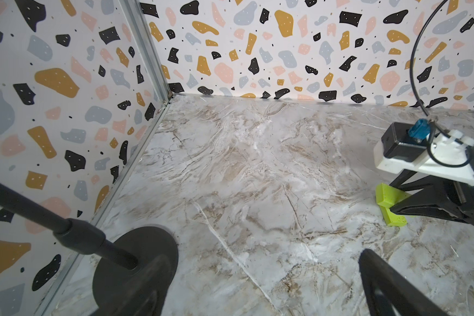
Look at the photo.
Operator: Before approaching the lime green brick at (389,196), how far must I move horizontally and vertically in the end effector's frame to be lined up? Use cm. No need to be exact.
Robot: right 19cm, then down 8cm
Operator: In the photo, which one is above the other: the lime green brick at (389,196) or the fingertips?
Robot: the lime green brick at (389,196)
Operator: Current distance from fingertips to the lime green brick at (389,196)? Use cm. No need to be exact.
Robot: 26cm
